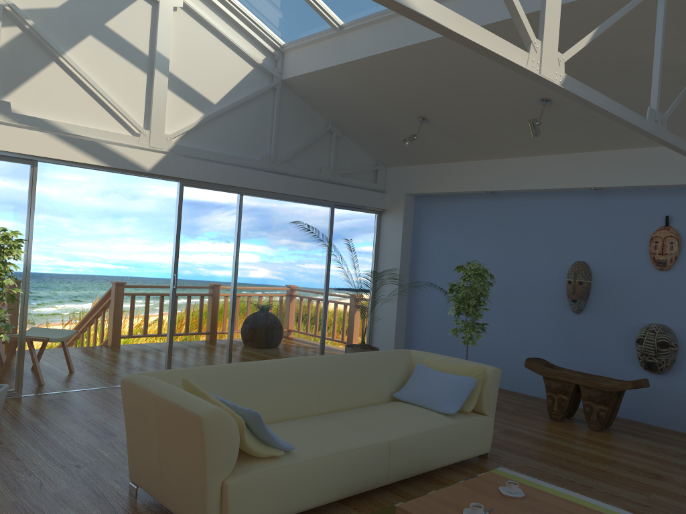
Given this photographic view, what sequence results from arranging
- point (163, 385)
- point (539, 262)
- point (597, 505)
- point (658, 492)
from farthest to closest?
point (539, 262) > point (658, 492) > point (597, 505) > point (163, 385)

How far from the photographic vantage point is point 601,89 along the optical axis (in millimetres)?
4908

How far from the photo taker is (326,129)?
7.05m

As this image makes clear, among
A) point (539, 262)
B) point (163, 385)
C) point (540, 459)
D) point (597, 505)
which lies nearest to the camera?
point (163, 385)

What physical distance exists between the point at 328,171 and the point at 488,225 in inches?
78.0

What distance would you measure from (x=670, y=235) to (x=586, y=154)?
110 centimetres

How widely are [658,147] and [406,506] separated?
4235 mm

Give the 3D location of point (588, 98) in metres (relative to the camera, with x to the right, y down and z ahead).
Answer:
(1.26, -0.81, 3.04)

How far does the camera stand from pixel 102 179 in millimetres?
11620

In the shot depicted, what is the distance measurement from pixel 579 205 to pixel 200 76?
406cm

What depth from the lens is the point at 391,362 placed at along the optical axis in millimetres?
4459

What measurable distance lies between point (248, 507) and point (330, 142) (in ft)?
16.8

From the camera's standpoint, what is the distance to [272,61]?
6.54 meters

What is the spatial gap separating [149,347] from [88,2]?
4182mm

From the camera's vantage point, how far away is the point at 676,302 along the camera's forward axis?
5398 millimetres

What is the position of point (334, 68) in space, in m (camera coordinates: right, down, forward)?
(-0.08, -1.90, 5.99)

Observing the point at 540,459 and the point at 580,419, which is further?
the point at 580,419

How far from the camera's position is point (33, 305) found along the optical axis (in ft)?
36.3

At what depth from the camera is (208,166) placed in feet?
19.5

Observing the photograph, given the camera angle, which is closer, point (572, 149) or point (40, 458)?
point (40, 458)

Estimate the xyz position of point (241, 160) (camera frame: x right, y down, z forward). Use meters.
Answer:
(-1.07, -1.02, 6.27)

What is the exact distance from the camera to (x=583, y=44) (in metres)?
2.96
